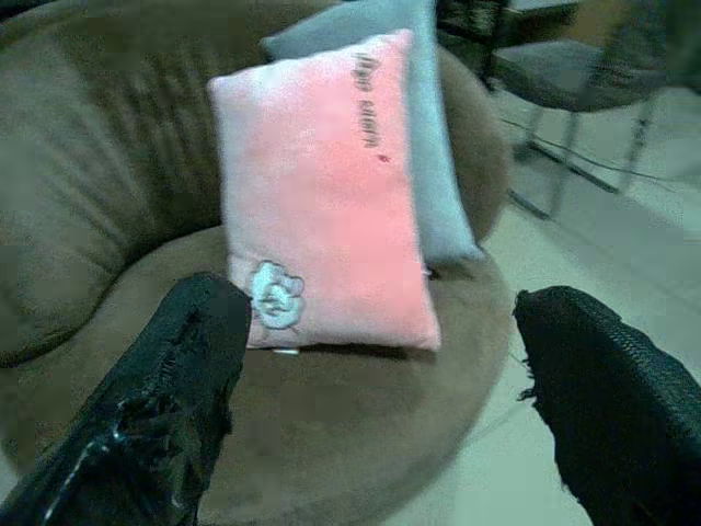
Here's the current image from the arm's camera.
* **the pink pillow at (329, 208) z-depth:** 533mm
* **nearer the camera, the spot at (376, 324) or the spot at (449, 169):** The spot at (376, 324)
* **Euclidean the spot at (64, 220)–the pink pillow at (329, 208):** 384mm
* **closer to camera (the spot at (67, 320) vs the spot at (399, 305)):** The spot at (399, 305)
